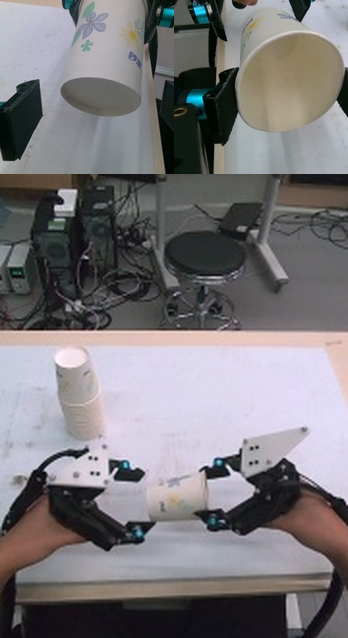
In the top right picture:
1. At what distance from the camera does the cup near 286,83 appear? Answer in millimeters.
122 millimeters
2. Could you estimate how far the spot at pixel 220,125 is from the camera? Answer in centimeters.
7.4 centimeters
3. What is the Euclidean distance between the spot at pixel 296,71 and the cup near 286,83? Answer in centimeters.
1.3 centimeters
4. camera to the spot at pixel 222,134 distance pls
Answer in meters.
0.078 meters
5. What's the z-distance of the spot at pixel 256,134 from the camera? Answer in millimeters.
201 millimeters
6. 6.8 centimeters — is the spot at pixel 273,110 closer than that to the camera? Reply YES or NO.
NO
